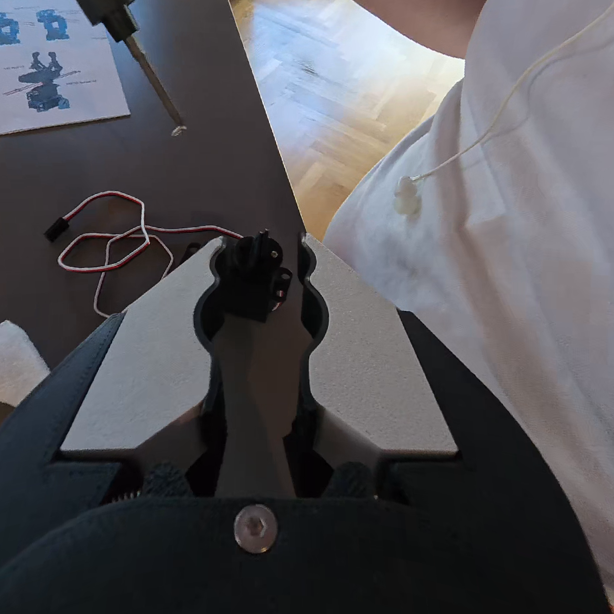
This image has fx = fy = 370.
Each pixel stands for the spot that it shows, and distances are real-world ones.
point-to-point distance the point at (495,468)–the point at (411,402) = 16 mm
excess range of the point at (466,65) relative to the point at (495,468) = 133 mm
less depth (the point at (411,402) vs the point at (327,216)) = The point at (411,402)
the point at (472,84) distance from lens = 191 mm
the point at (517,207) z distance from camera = 166 mm
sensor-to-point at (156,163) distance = 237 mm
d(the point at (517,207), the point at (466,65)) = 96 mm
